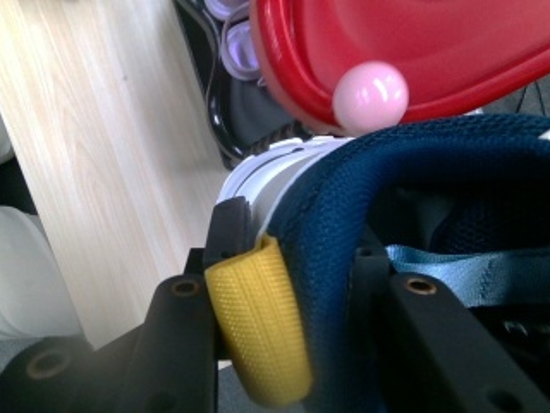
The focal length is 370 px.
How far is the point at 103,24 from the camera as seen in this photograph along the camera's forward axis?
1.450 feet

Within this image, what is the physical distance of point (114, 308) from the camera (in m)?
0.456

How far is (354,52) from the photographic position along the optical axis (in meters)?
0.187

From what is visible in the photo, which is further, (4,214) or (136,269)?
(4,214)

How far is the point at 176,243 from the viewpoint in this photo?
1.555 ft

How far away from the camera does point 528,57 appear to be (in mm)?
172

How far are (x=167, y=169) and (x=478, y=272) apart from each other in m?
0.422

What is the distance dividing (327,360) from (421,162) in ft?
0.160

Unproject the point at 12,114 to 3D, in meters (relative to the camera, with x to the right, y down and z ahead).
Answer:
(-0.311, -0.109, 0.418)

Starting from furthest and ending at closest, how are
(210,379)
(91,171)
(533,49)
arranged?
(91,171) → (533,49) → (210,379)

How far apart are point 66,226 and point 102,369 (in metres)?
0.440

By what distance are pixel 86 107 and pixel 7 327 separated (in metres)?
0.323

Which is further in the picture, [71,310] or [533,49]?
[71,310]

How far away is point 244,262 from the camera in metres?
0.074

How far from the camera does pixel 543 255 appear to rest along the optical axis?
9.1 cm

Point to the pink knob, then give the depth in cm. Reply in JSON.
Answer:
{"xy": [370, 95], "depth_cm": 15.9}

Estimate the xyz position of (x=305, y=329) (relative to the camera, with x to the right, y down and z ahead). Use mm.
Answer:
(6, 24, 75)

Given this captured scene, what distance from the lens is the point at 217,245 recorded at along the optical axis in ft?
0.287
